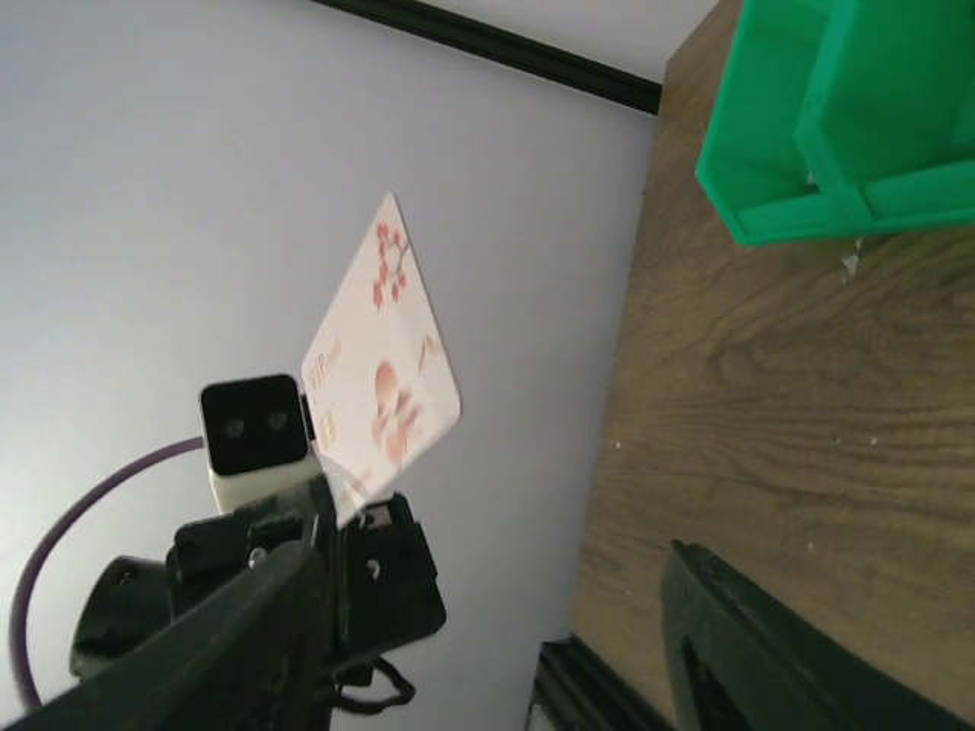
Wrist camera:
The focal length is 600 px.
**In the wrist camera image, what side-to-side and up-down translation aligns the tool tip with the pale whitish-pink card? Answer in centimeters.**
left by 2.7 centimetres, up by 0.7 centimetres

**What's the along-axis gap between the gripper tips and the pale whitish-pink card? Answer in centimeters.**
5.3 centimetres

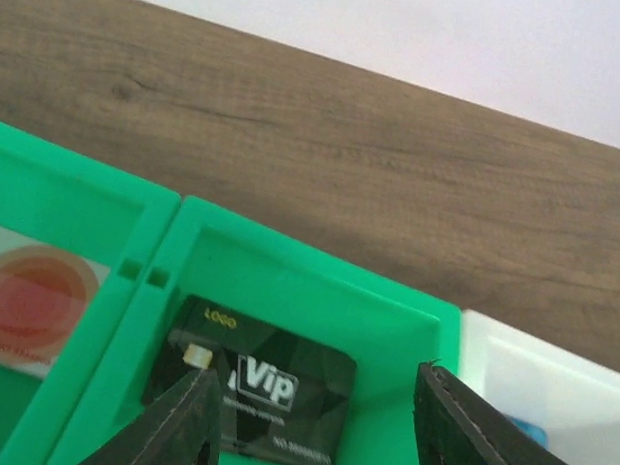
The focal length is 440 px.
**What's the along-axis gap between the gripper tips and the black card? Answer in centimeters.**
8.4 centimetres

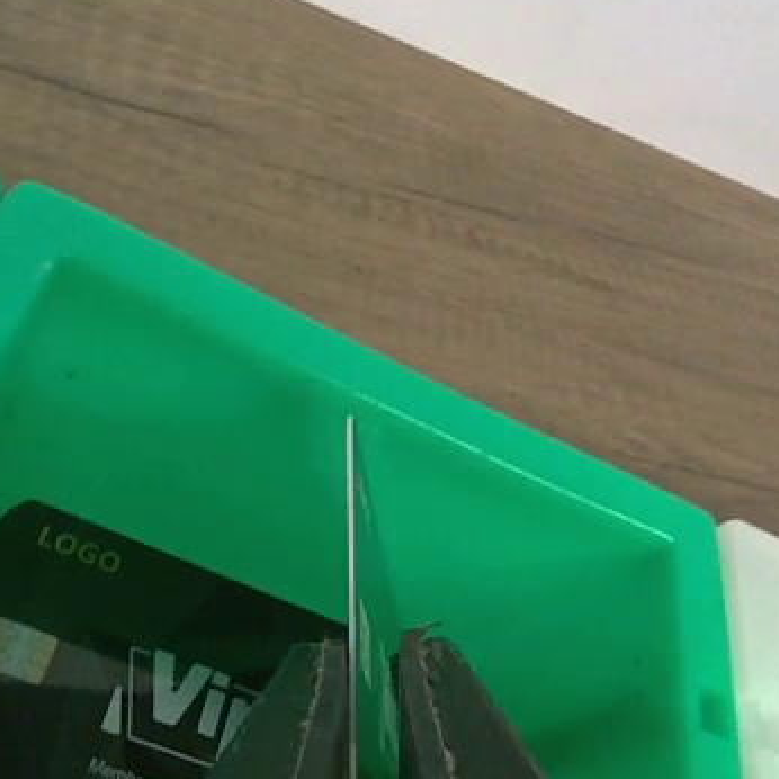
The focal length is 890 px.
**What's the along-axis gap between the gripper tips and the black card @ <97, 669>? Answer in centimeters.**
4.2 centimetres

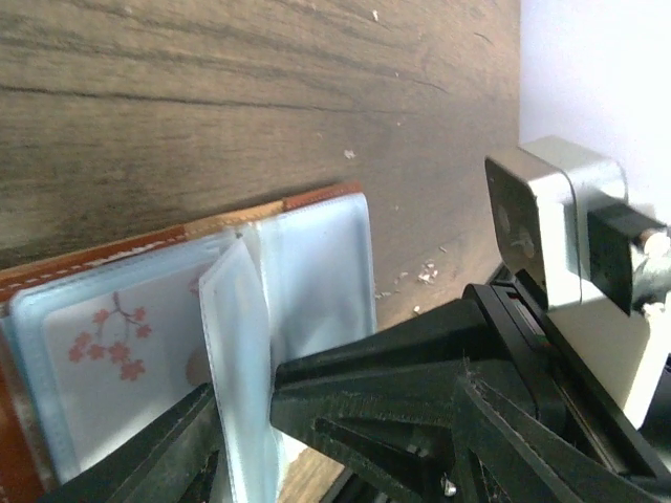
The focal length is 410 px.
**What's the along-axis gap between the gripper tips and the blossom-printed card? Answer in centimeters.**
0.6 centimetres

